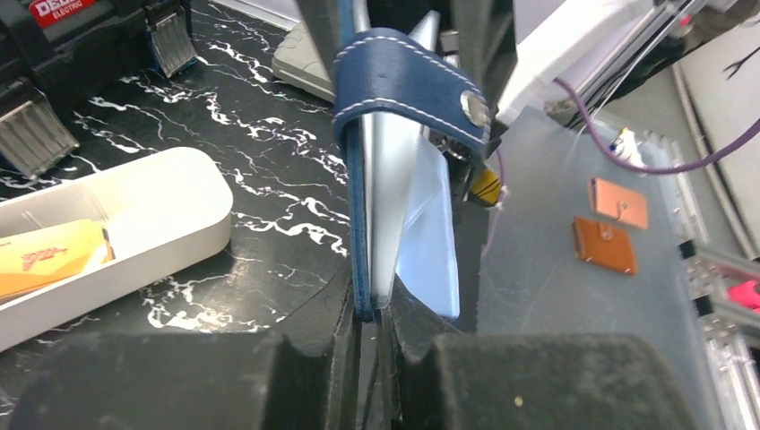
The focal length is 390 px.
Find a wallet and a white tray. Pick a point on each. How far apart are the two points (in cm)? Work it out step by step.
Wallet: pixel (602, 241), depth ~ 62.2 cm
White tray: pixel (159, 199), depth ~ 45.9 cm
Difference across the image ~ 62.9 cm
Depth difference = 62.2 - 45.9 = 16.3 cm
Straight-line distance = sqrt(difference across the image**2 + depth difference**2) = sqrt(62.9**2 + 16.3**2) = 65.0 cm
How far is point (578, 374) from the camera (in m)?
0.031
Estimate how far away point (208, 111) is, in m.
0.551
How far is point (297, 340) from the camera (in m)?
0.071
